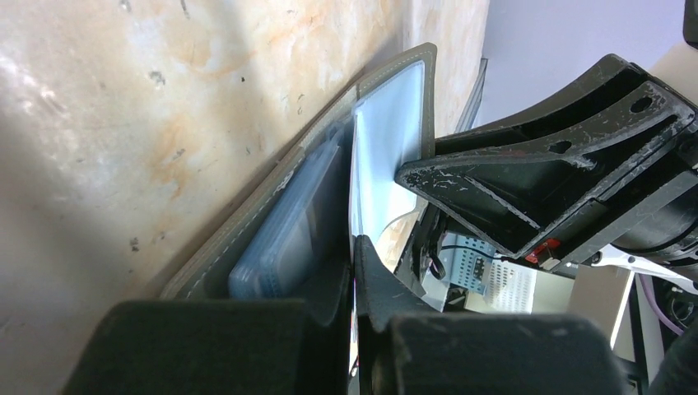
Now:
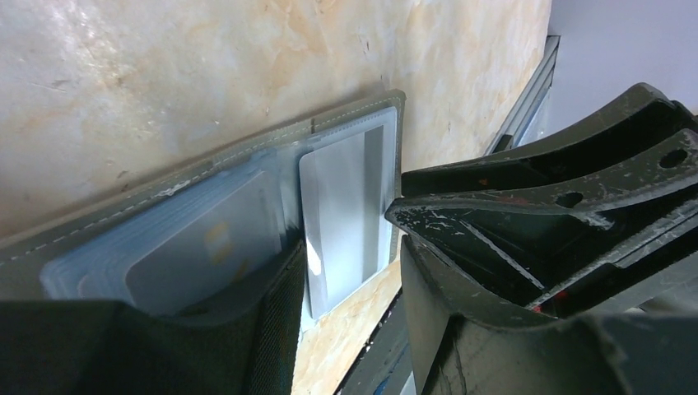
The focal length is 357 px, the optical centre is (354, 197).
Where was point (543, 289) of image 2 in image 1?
[539, 228]
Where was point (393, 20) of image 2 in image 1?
[421, 18]
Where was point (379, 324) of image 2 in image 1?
hidden
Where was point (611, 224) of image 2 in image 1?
[594, 164]
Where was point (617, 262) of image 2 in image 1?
[600, 196]
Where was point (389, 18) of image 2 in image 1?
[419, 16]
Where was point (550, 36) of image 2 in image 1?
[482, 59]
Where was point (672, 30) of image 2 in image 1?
[568, 58]
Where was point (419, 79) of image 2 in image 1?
hidden
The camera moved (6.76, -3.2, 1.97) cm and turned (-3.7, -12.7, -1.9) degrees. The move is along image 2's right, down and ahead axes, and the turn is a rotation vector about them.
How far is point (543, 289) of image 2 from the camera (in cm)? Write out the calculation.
Match in image 1: (539, 228)
Lens distortion: small
With the camera's turn undone = (539, 228) rotated by (3.7, 12.7, 1.9) degrees = (652, 216)
Shift in x = 652 − 543 = 109 px
Pixels from centre = 652 − 354 = 298 px
Depth = (focal length × move right − pixels from centre × move ahead) ÷ shift = (357 × 6.76 − 298 × 1.97) ÷ 109 = (2413.32 − 587.06) ÷ 109 = 1826.26 ÷ 109 = 16.8 cm
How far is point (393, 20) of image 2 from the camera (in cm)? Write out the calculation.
Match in image 1: (421, 18)
Lens distortion: small
With the camera's turn undone = (421, 18) rotated by (3.7, 12.7, 1.9) degrees = (520, -23)
Shift in x = 520 − 393 = 127 px
Pixels from centre = 520 − 354 = 166 px
Depth = (focal length × move right − pixels from centre × move ahead) ÷ shift = (357 × 6.76 − 166 × 1.97) ÷ 127 = (2413.32 − 327.02) ÷ 127 = 2086.3 ÷ 127 = 16.4 cm
